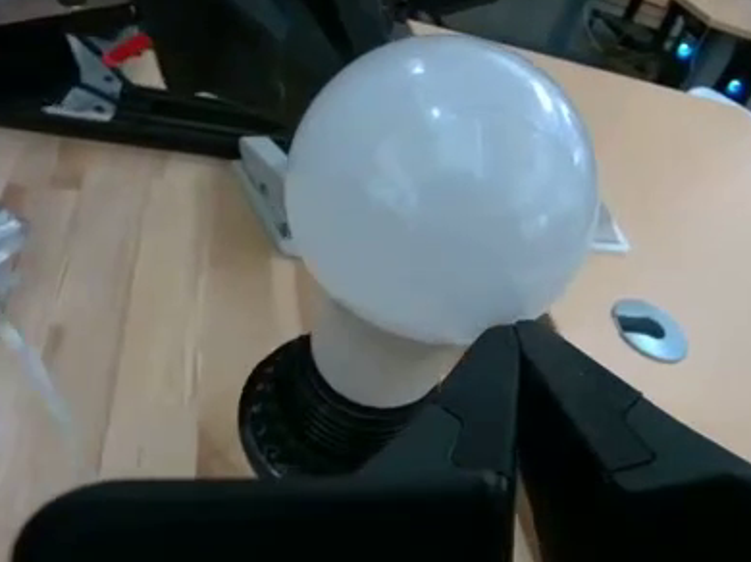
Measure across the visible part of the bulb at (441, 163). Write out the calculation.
Physical span ≈ 6.6 cm
Opposite edges: (441, 37), (441, 343)
Span in the image = 343 - 37 = 306 px
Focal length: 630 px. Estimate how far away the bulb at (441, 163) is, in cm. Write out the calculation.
Distance = focal length · physical span / span in the image = 630 · 6.6 / 306 = 13.6 cm
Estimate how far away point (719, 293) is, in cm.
66.1
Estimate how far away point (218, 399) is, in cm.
36.9
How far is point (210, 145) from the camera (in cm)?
54.4
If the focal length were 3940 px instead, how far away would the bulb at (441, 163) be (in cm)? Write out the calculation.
Distance = focal length · physical span / span in the image = 3940 · 6.6 / 306 = 85.0 cm
